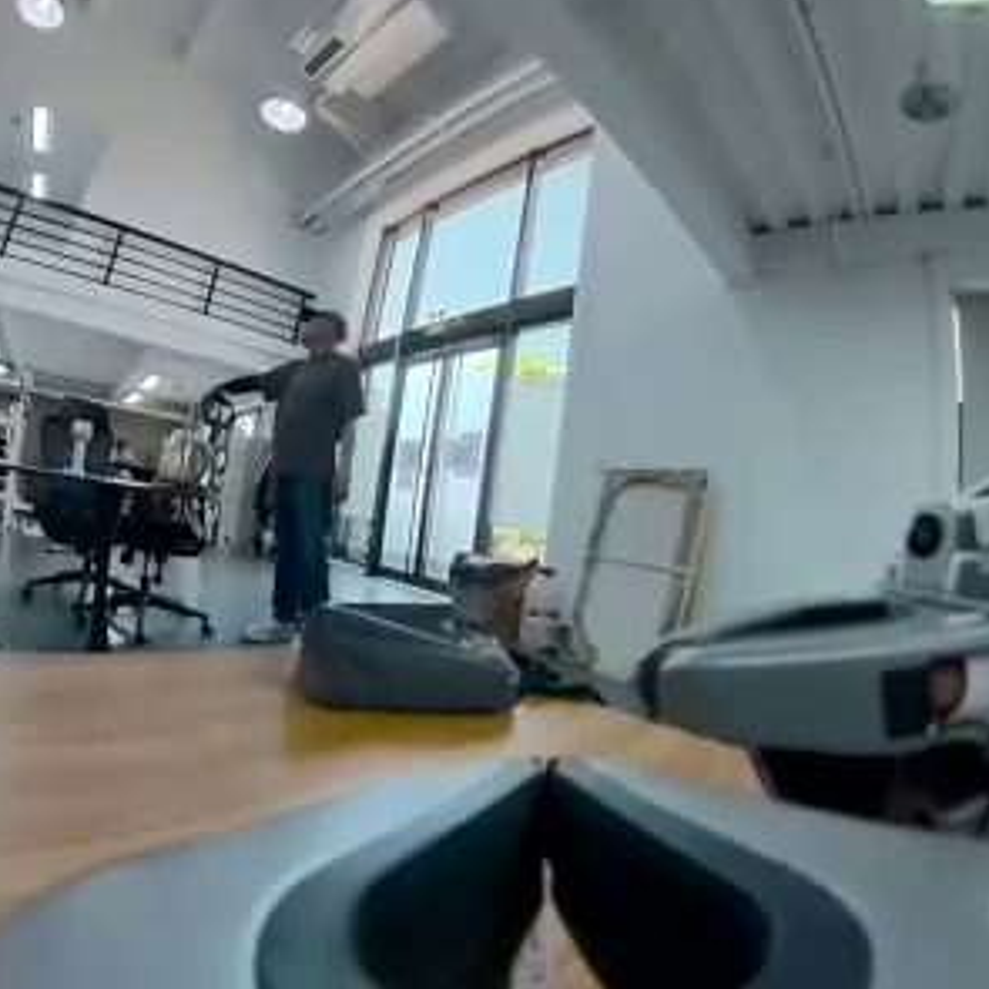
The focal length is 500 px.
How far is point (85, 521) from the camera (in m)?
2.02
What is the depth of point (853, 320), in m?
2.36
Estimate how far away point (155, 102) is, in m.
3.97
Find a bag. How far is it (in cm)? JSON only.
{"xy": [403, 662], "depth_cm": 64.9}
